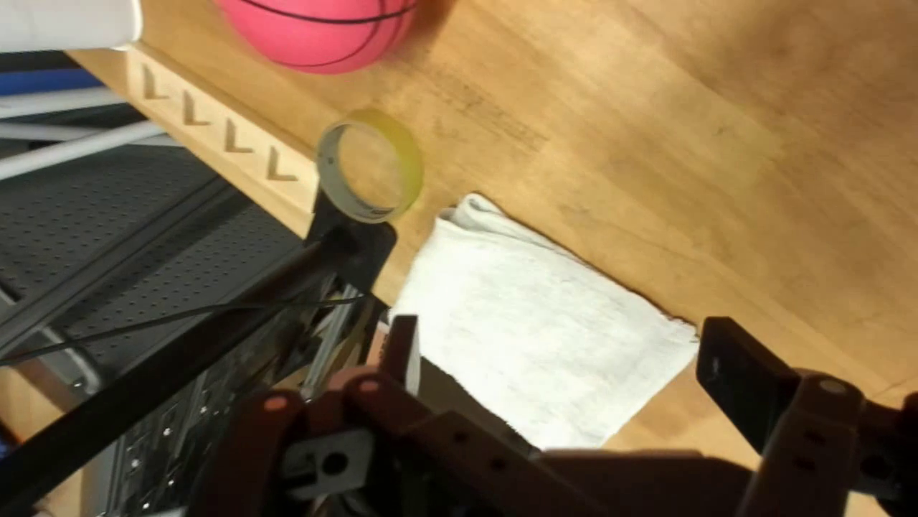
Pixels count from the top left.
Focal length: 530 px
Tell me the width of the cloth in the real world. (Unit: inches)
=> Around 8.3 inches, I'd say.
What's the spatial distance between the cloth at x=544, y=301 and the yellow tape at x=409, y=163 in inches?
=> About 5.7 inches apart.
